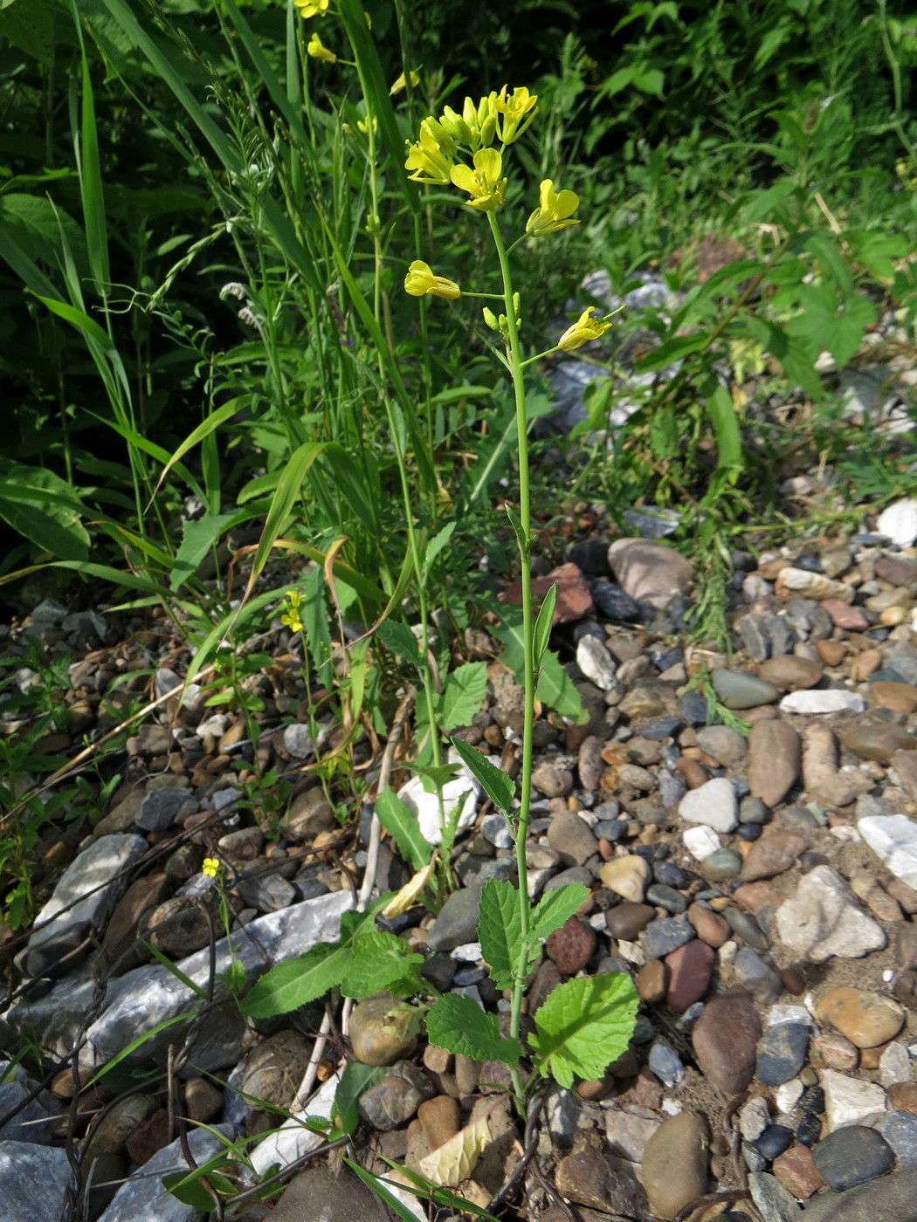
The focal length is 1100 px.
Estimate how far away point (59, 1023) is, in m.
0.420
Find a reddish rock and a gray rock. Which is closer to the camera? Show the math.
Reddish rock: at (727, 1040), depth ≈ 38.1 cm
Gray rock: at (81, 898), depth ≈ 43.6 cm
Depths: 38.1 < 43.6
Answer: reddish rock
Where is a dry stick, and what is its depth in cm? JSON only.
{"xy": [360, 900], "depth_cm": 44.5}
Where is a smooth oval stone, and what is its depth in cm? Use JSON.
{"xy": [852, 1156], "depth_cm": 34.5}
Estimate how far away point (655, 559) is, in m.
0.567
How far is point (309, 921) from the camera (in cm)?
43.9
